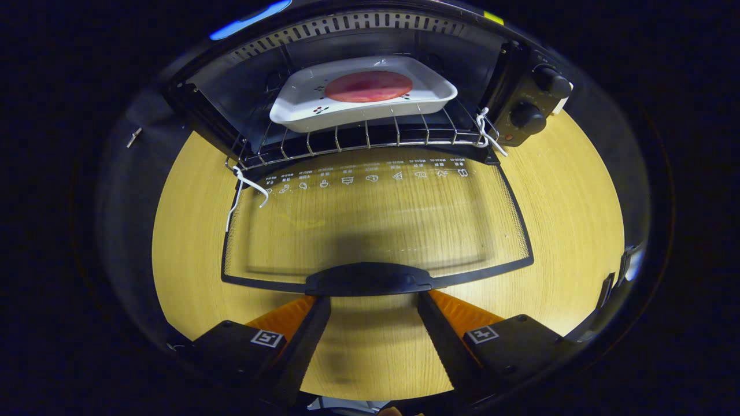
How far does the white dish near (301,110) lie from the point of view of this shot?
Answer: 13.1 cm.
Compared with point (461,341), is point (530,275) farther from the camera? Return a boolean.
Answer: True
Let me know whether point (237,152) is farther from the camera than 20 cm. Return a boolean.
Answer: False
From where the camera is, is point (328,240) the more distant one compared to point (412,110)? Return a boolean.
Answer: True
i need the depth for point (432,205)
Answer: 17.5 cm.
